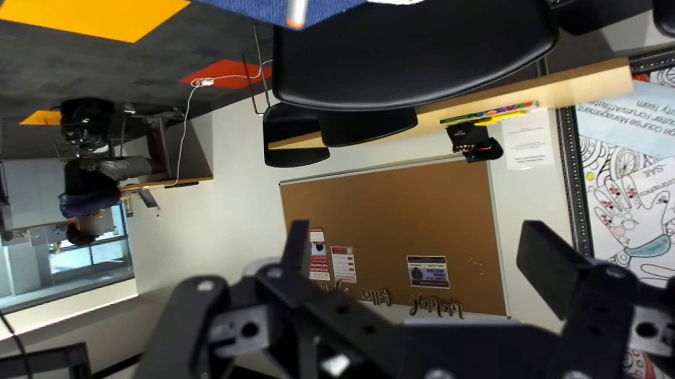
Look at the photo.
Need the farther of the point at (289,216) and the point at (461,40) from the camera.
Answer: The point at (289,216) is further away.
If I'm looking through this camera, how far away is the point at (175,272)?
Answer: Roughly 4.47 m.
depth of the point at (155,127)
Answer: Close to 3.90 m.
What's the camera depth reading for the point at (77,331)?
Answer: Roughly 4.21 m from the viewpoint.
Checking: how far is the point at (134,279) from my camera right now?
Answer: Looks like 5.12 m.
